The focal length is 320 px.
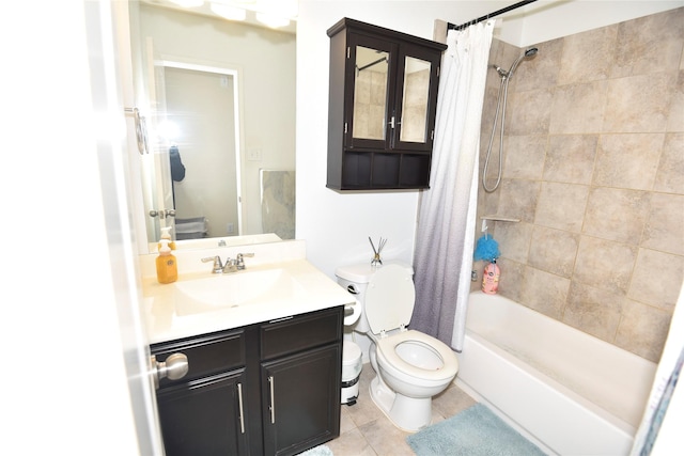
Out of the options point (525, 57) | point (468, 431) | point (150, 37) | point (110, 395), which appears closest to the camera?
point (110, 395)

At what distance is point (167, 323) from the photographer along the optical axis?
1.10 meters

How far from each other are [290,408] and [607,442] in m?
1.36

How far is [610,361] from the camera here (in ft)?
6.09

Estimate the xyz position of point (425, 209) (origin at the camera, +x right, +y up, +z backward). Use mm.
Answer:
(547, 118, -2080)

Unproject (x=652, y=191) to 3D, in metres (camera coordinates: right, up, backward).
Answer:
(1.63, 0.19, -1.67)

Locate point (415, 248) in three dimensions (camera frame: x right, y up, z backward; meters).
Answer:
(0.50, -0.14, -2.20)

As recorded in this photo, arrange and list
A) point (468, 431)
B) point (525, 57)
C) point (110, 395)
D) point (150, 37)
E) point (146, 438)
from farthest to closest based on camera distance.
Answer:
1. point (525, 57)
2. point (468, 431)
3. point (150, 37)
4. point (146, 438)
5. point (110, 395)

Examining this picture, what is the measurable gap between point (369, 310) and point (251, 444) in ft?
2.83

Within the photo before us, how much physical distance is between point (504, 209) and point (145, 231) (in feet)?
7.56

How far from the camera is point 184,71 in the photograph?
1391 millimetres

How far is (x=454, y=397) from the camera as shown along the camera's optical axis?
1.95 metres

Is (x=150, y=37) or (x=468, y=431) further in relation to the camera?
(x=468, y=431)

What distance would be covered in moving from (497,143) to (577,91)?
53 cm

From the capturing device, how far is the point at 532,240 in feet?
7.29

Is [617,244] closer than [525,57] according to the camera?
Yes

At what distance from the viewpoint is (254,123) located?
1587 mm

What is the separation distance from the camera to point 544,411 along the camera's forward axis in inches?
61.2

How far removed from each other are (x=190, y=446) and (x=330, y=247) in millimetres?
1140

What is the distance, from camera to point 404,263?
6.90ft

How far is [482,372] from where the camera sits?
73.2 inches

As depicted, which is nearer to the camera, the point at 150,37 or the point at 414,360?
the point at 150,37

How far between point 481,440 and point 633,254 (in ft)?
4.28
